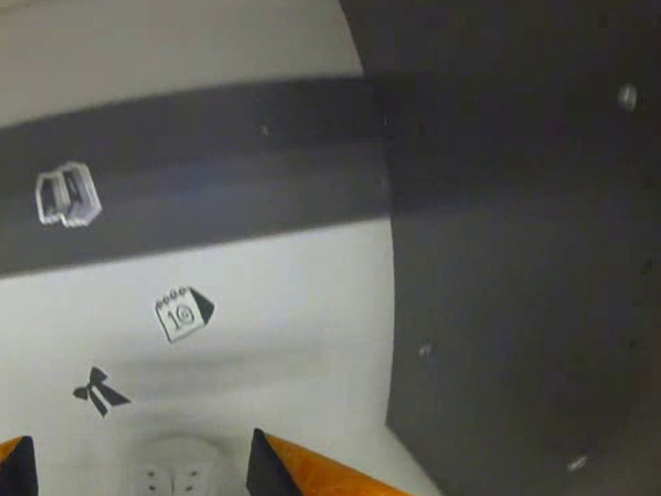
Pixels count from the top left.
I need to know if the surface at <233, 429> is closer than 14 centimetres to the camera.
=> no
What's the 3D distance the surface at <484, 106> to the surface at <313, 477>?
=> around 19 centimetres
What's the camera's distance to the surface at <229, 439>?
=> around 28 centimetres
